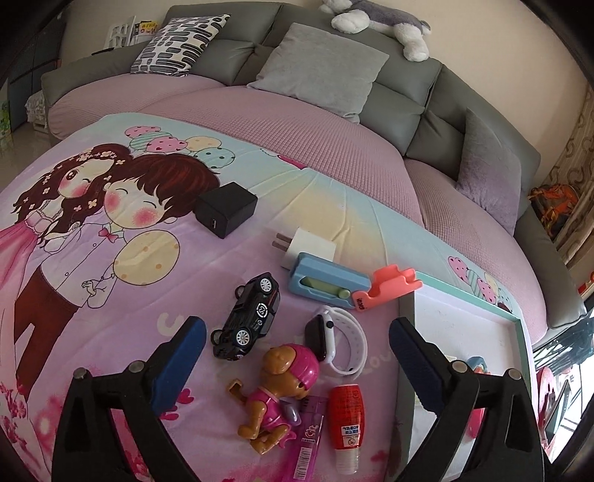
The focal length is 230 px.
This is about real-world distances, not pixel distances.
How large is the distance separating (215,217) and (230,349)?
0.393 ft

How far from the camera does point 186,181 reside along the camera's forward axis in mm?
237

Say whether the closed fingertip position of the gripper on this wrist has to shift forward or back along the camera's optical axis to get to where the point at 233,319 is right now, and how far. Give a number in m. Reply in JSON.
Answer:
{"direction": "forward", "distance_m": 0.026}

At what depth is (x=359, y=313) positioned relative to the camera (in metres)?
0.21

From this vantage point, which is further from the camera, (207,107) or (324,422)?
(207,107)

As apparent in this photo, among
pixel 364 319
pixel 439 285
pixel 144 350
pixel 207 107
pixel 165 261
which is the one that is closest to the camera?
pixel 144 350

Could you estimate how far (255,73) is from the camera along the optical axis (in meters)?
0.72

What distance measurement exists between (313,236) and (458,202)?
58.6cm

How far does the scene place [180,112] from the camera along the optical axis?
0.39m

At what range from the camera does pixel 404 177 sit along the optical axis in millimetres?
519

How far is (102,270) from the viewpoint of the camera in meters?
0.15

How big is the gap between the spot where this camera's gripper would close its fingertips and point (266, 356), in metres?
0.03

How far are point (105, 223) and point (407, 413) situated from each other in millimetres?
328

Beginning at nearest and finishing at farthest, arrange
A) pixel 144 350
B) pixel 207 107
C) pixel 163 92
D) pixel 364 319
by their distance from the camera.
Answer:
1. pixel 144 350
2. pixel 364 319
3. pixel 207 107
4. pixel 163 92

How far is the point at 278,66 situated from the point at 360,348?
0.83 meters

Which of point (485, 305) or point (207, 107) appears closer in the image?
point (485, 305)

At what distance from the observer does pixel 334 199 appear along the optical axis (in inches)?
12.02

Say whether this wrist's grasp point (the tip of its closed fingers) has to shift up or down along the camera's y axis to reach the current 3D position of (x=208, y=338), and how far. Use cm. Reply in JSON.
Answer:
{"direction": "down", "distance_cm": 2.7}

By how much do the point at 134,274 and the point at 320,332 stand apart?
6.31 inches

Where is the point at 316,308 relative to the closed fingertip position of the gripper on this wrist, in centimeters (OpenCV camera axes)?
(1.9, 1.2, 6.7)

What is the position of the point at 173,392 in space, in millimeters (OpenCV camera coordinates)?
(-48, 54, 68)

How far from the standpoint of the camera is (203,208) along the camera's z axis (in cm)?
19.9

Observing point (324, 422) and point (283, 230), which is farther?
point (283, 230)

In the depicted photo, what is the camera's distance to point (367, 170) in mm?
431

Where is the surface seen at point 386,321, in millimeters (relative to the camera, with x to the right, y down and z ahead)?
(90, 66, 209)

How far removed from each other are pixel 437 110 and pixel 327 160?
0.76 metres

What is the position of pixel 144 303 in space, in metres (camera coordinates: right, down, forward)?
(-0.120, 0.038, 0.149)
